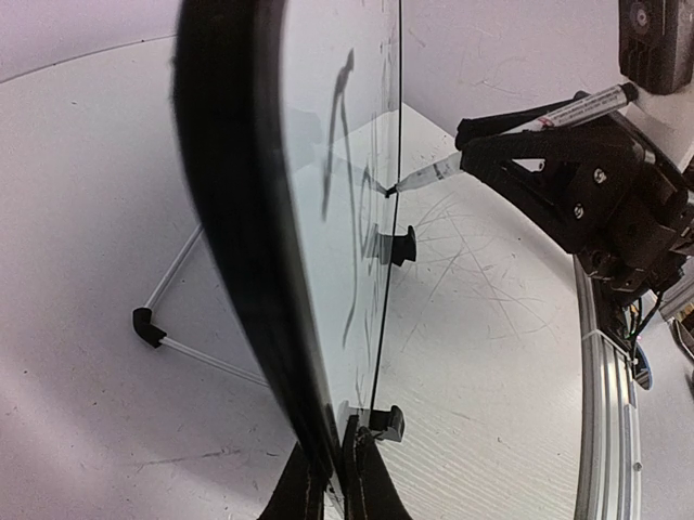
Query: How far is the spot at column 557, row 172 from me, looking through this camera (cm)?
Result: 15.7 centimeters
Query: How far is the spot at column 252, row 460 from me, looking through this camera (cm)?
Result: 17.5 centimeters
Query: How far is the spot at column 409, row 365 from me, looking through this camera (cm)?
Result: 26.2 centimeters
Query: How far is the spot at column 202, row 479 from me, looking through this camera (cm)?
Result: 15.8 centimeters
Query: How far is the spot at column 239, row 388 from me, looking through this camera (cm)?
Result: 20.0 centimeters
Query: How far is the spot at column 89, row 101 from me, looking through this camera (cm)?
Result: 29.8 centimeters
